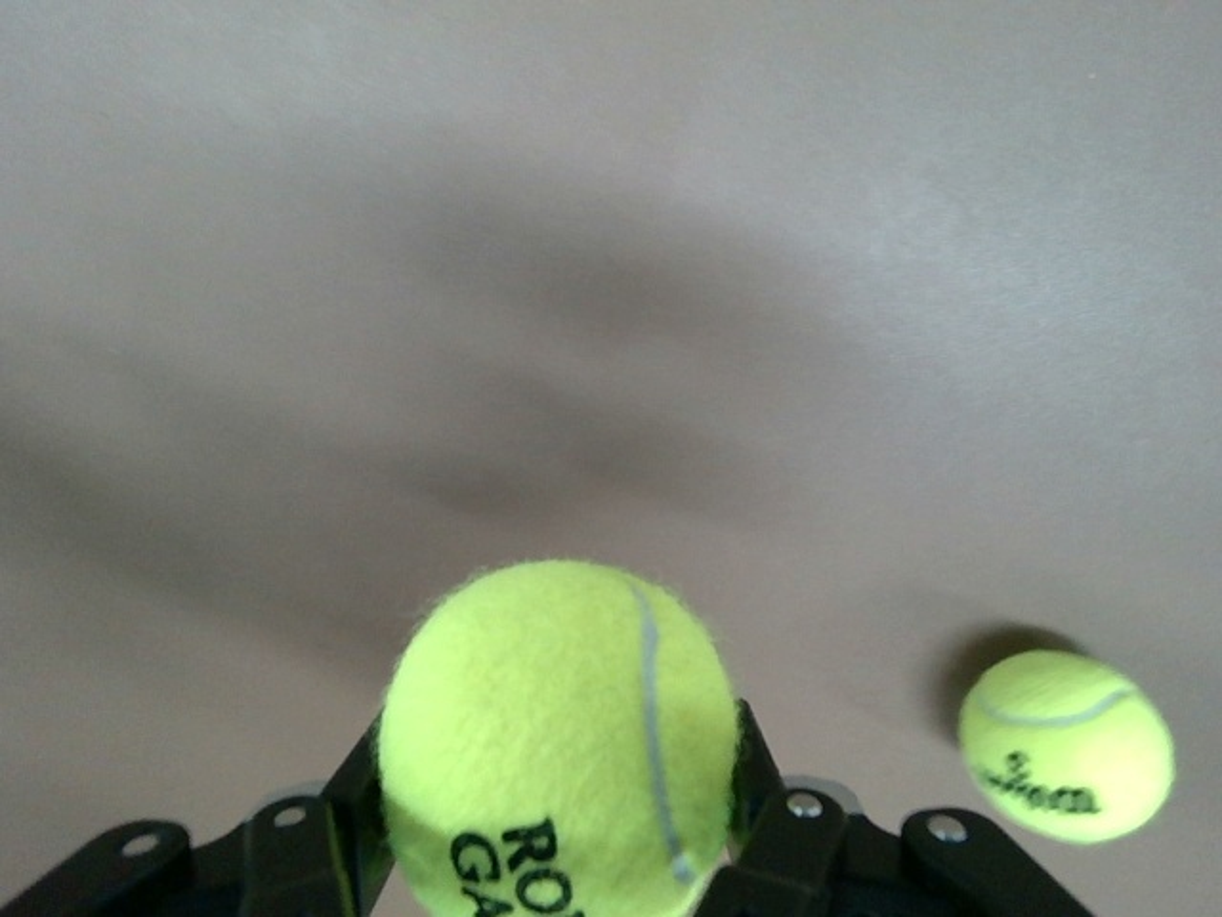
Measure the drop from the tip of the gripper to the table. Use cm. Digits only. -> 16.6
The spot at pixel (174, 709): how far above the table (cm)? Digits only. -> 0.0
